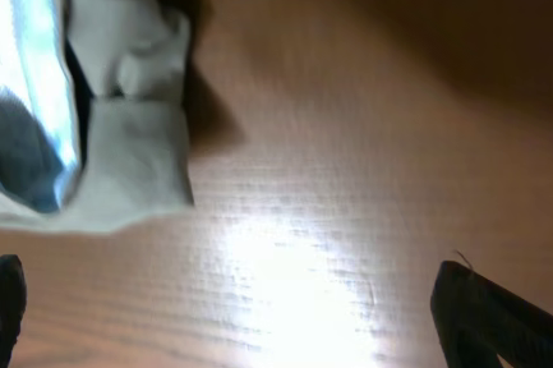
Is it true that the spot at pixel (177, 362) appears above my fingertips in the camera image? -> No.
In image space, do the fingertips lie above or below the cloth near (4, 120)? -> Below.
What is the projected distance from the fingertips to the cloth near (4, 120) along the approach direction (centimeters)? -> 8.2
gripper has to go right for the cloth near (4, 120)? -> No.
